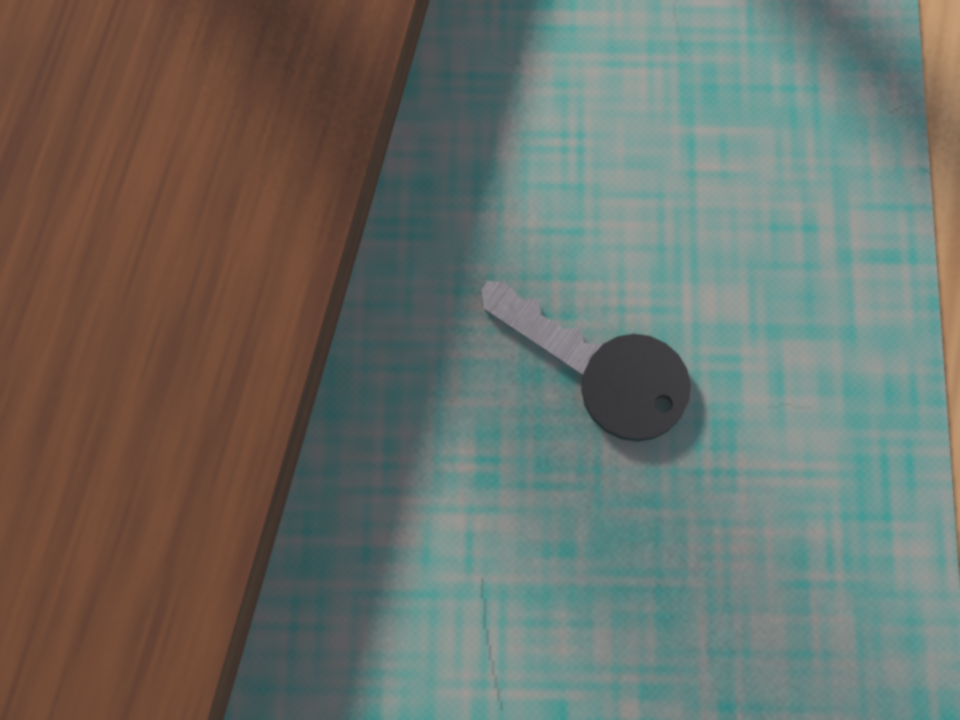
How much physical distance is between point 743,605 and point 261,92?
14.9 centimetres

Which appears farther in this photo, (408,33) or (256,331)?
(408,33)

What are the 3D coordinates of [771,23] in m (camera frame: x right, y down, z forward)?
(0.068, -0.078, 0.335)

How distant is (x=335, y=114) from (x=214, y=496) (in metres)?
0.086

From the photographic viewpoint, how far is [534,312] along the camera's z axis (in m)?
0.313

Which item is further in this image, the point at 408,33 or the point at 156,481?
the point at 408,33

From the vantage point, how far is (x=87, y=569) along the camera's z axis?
0.283 metres

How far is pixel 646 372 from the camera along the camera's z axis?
309 mm

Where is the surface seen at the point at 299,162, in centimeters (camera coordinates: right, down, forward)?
(-3.8, -4.2, 30.6)

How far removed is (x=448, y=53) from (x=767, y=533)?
130 mm

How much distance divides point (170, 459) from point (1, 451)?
0.112 ft

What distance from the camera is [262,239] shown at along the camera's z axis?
301 millimetres

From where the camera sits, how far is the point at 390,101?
1.035 ft

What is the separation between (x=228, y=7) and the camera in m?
0.316

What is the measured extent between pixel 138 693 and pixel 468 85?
0.498 ft

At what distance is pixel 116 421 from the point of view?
0.954 ft

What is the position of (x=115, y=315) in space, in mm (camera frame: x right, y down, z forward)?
(-75, -9, 297)

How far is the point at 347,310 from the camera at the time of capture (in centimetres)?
31.6

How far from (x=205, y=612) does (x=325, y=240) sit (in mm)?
80

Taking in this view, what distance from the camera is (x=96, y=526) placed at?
28.5 cm
